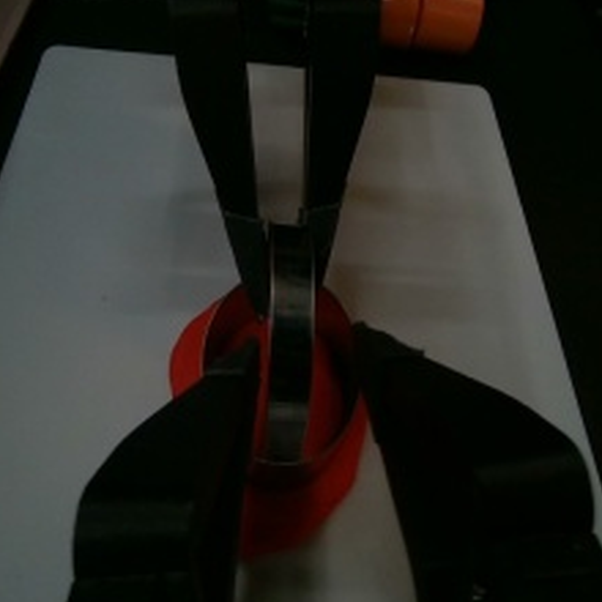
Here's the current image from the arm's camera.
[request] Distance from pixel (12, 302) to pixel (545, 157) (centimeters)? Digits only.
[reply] 28
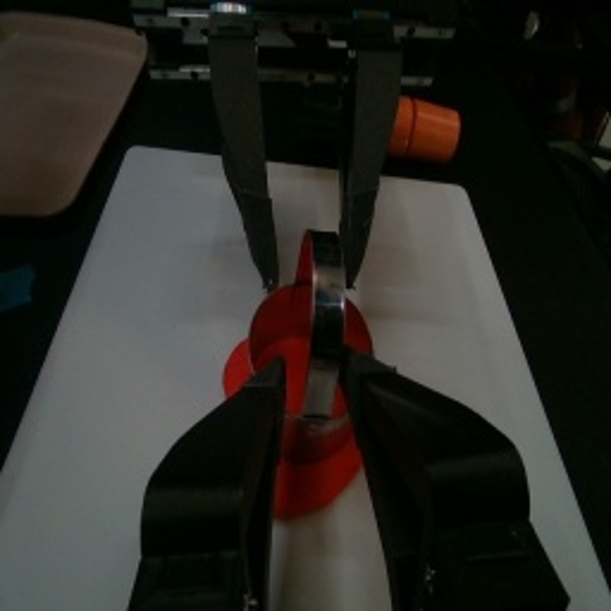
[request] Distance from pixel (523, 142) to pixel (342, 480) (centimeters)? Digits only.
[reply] 35
